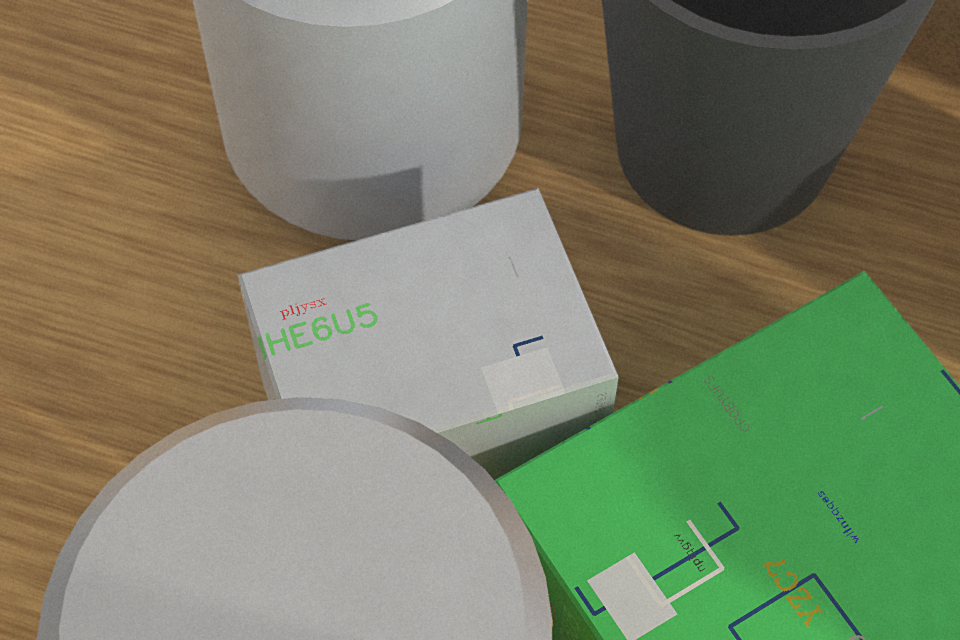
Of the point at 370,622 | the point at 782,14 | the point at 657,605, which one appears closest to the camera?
the point at 370,622

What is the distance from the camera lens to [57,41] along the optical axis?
436 millimetres

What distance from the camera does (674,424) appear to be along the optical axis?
34.5cm

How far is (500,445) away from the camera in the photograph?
34.8cm

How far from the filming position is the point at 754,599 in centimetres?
32.8

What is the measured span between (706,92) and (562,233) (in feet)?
0.226

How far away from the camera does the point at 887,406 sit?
0.347 metres

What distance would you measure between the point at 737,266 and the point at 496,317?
8.4 centimetres

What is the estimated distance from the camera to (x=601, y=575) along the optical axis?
1.083 ft

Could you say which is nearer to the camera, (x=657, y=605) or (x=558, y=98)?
(x=657, y=605)

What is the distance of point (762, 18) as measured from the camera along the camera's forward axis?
1.369 ft

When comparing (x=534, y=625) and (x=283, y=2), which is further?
(x=283, y=2)

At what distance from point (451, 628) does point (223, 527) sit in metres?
0.037

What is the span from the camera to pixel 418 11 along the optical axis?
13.17 inches

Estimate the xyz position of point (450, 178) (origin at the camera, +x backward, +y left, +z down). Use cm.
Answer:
(-38.9, 0.7, -3.1)

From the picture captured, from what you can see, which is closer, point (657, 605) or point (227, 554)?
point (227, 554)

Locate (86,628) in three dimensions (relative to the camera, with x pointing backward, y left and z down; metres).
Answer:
(-0.250, 0.056, 0.044)

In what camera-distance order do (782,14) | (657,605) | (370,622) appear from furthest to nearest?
(782,14) > (657,605) > (370,622)

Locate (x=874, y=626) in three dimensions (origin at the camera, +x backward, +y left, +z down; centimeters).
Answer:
(-32.5, -7.3, 5.6)

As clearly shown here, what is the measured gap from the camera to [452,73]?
0.356 meters

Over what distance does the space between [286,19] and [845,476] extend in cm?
13.8

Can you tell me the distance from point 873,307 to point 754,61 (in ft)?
0.192

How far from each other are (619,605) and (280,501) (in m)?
0.091
